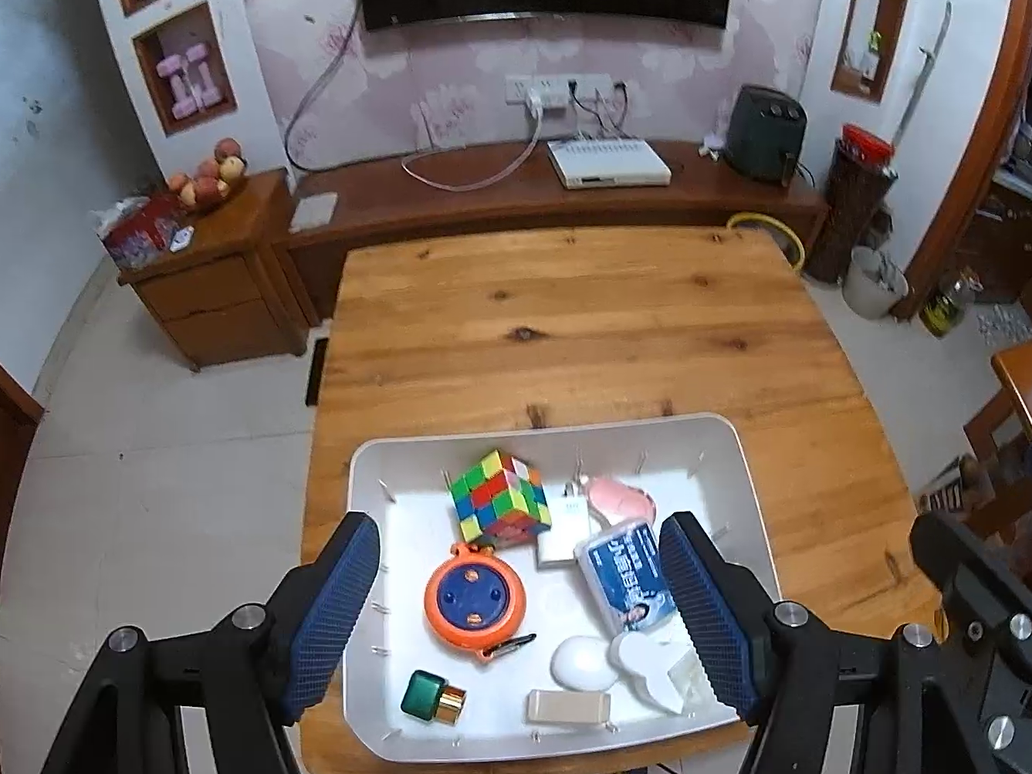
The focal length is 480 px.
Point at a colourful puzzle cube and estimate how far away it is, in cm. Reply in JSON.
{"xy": [498, 495], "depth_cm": 35.0}
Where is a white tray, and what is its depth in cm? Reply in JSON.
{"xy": [691, 460], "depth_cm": 41.7}
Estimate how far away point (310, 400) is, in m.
1.285
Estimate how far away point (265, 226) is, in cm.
109.3
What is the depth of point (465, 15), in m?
0.986
